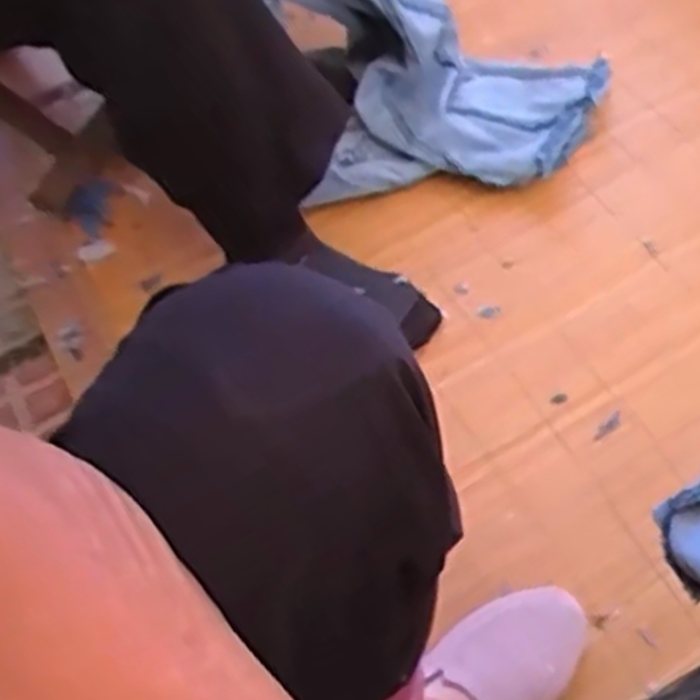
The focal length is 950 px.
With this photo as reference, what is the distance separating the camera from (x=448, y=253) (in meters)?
0.994

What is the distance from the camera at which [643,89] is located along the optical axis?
108.2 cm

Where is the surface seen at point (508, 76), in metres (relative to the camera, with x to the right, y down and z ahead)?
(0.193, -0.326, 1.128)

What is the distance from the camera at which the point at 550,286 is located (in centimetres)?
91.7

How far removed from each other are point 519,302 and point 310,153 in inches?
20.94

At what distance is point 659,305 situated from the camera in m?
0.872

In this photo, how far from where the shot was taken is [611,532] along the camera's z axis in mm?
733

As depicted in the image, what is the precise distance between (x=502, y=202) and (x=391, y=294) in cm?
18.8

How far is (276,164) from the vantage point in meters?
1.350

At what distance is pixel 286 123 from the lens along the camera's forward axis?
4.247 ft

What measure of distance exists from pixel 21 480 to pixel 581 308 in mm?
682

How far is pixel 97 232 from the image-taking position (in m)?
1.195

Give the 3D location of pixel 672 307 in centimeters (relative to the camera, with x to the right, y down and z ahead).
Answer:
(30.8, -4.2, 86.7)

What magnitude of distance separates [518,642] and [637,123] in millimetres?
652

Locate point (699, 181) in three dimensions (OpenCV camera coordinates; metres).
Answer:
(0.366, -0.178, 0.949)

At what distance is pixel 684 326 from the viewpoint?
33.46 inches
